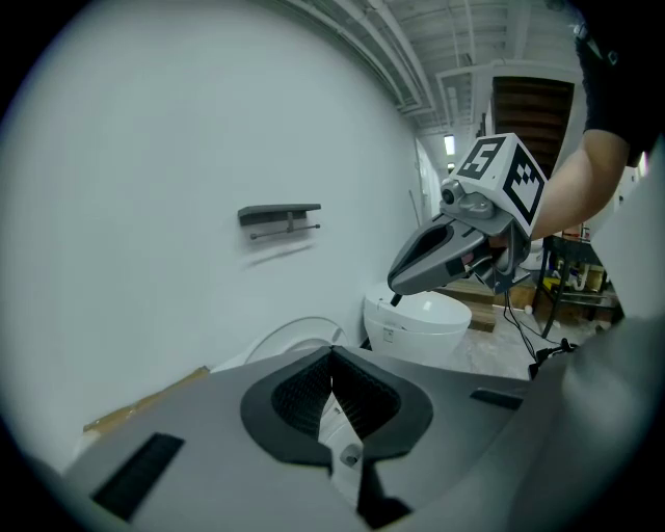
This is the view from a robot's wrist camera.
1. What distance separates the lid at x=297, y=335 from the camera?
Estimated at 0.340 m.
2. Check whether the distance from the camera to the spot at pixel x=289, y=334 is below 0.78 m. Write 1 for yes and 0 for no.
1
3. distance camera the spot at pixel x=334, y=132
0.733 m or so.
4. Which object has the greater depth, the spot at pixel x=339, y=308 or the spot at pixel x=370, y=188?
The farther one is the spot at pixel x=370, y=188.
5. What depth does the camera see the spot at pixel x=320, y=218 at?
Close to 0.730 m.
